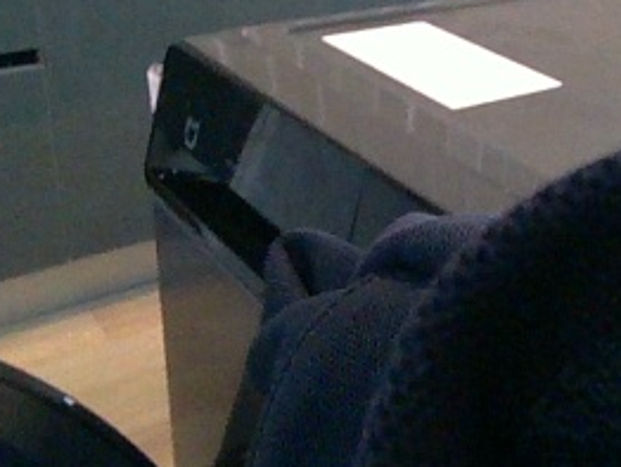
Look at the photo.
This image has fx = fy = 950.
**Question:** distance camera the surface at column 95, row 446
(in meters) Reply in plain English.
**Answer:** Along the camera's viewing axis, the surface at column 95, row 446 is 0.508m out.

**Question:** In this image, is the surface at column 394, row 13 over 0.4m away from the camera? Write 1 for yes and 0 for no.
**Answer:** 1

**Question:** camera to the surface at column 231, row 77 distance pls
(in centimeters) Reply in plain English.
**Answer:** From the viewpoint of this photo, the surface at column 231, row 77 is 45.3cm away.

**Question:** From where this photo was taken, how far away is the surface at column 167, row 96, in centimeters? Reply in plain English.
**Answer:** From the viewpoint of this photo, the surface at column 167, row 96 is 49.9cm away.

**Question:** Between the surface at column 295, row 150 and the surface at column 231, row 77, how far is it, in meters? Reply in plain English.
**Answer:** distance from the surface at column 231, row 77 to the surface at column 295, row 150 is roughly 0.065m

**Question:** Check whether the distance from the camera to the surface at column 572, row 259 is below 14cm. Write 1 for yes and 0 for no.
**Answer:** 1

